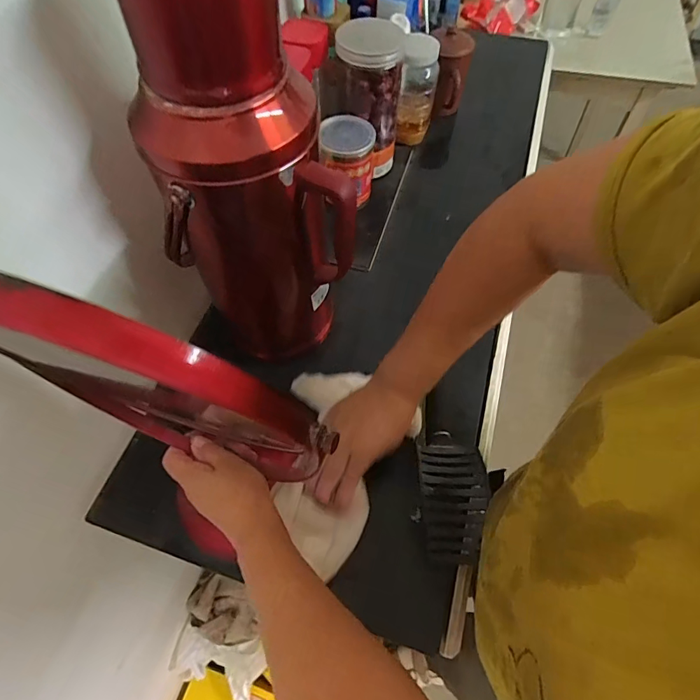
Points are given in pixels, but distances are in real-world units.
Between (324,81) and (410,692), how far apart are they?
0.70 metres

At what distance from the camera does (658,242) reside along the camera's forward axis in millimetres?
249

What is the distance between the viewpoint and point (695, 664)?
0.514 ft

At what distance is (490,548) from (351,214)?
30.7 cm

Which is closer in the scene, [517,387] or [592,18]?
[592,18]

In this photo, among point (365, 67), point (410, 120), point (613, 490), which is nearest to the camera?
point (613, 490)

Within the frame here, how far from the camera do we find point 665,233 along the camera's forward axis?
24.2cm

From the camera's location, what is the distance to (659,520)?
198 mm

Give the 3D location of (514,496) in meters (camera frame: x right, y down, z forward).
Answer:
(0.127, 0.114, 0.323)

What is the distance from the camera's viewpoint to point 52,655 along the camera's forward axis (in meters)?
0.80

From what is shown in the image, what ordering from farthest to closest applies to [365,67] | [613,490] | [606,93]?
[606,93], [365,67], [613,490]

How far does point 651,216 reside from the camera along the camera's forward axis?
24.9 cm

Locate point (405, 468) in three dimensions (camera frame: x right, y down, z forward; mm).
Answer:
(68, 145, 507)

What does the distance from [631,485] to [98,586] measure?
3.302ft

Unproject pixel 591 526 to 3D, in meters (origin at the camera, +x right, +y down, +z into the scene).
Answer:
(0.133, 0.097, 0.229)

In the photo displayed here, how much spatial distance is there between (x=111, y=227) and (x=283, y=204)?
0.18 metres

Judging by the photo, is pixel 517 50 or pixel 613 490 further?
pixel 517 50

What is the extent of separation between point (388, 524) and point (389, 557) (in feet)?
0.11

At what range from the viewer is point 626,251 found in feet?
0.90

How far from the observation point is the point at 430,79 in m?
0.70

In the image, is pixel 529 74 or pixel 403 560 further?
pixel 529 74

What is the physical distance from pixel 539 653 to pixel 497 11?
56.02 inches

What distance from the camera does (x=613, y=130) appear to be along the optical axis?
1282 millimetres
